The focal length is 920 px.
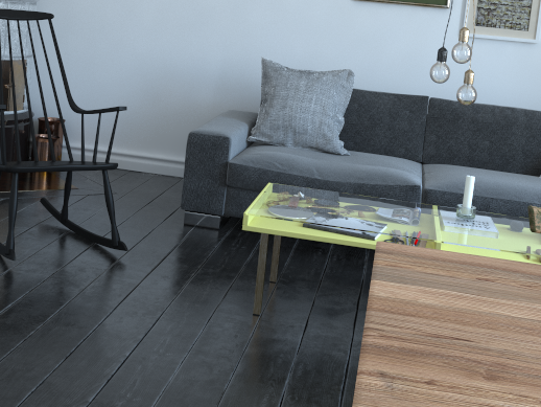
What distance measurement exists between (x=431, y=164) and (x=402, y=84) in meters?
0.64

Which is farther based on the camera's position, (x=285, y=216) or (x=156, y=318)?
(x=285, y=216)

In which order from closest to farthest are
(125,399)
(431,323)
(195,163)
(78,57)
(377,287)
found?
(431,323) < (377,287) < (125,399) < (195,163) < (78,57)

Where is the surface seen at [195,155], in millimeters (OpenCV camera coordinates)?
(-374, -241, 4595)

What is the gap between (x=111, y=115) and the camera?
5826 mm

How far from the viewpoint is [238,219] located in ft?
16.2

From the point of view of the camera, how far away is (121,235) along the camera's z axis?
14.3ft

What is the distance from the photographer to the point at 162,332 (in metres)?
3.26

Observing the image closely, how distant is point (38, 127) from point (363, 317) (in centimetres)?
309

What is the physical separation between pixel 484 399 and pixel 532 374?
0.45 ft

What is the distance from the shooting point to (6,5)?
17.1ft

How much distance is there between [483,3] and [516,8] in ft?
0.63

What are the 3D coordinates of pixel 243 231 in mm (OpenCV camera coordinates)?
(-136, 139, 4699)

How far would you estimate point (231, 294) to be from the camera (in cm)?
373

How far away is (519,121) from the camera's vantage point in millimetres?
5072

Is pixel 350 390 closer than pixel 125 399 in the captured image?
No

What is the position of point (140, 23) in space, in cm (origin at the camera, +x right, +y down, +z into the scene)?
(-82, -113, 568)

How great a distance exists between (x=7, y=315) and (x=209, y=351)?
0.73 metres

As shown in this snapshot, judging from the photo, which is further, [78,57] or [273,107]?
[78,57]

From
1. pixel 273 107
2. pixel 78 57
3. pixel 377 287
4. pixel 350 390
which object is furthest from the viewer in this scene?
pixel 78 57

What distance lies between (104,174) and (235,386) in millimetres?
1477

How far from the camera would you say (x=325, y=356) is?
3.22 metres

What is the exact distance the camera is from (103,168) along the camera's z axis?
13.1 ft
